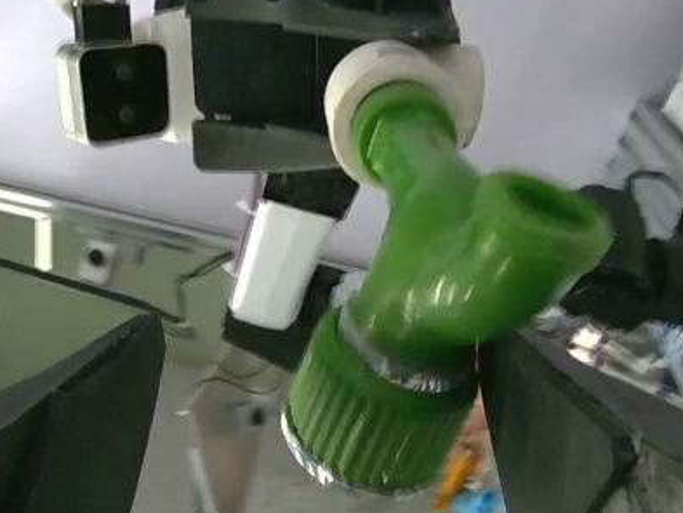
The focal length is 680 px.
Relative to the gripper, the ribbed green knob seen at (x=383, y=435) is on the right.
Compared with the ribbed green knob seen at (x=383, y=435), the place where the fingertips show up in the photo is higher.
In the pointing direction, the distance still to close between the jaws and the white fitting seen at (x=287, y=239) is 9 inches.
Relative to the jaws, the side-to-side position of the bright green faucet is 1 inch to the right.
